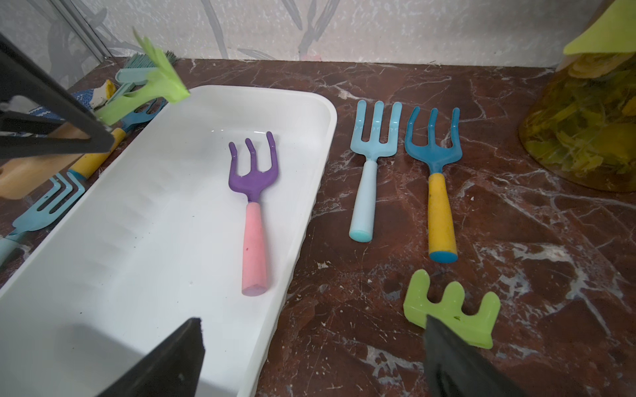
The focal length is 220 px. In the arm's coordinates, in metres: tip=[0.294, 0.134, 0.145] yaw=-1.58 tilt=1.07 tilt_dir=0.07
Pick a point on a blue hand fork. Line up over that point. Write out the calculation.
Blue hand fork: pixel (438, 156)
Where the gripper would land: (331, 348)
Offset right in the picture: about 0.150 m
Offset up in the picture: about 0.203 m
Picture right, in the arm's axes = (cos(yaw), sin(yaw)) = (cos(-1.58), sin(-1.58)) = (-0.009, -1.000)
Picture up, in the arm's axes = (-sin(yaw), cos(yaw)) = (1.000, -0.009)
Move = offset right * picture right + offset up * picture up = 0.150 * (-0.009, -1.000) + 0.203 * (1.000, -0.009) = (0.202, -0.152) m
New position = tip + move = (0.294, 0.134) + (0.202, -0.152) = (0.496, -0.018) m
Distance to move = sqrt(0.202^2 + (-0.152)^2) = 0.253 m
Lined up to begin with (within 0.02 m)? 0.253 >= 0.02, so no
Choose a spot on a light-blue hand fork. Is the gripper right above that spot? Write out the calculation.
Light-blue hand fork: pixel (372, 149)
Where the gripper would land: (331, 348)
Offset right in the picture: about 0.066 m
Offset up in the picture: about 0.223 m
Picture right, in the arm's axes = (cos(yaw), sin(yaw)) = (cos(-1.58), sin(-1.58)) = (-0.009, -1.000)
Picture up, in the arm's axes = (-sin(yaw), cos(yaw)) = (1.000, -0.009)
Move = offset right * picture right + offset up * picture up = 0.066 * (-0.009, -1.000) + 0.223 * (1.000, -0.009) = (0.222, -0.068) m
New position = tip + move = (0.294, 0.134) + (0.222, -0.068) = (0.516, 0.066) m
Distance to move = sqrt(0.222^2 + (-0.068)^2) = 0.232 m
Lined up (within 0.02 m)? 0.232 >= 0.02, so no
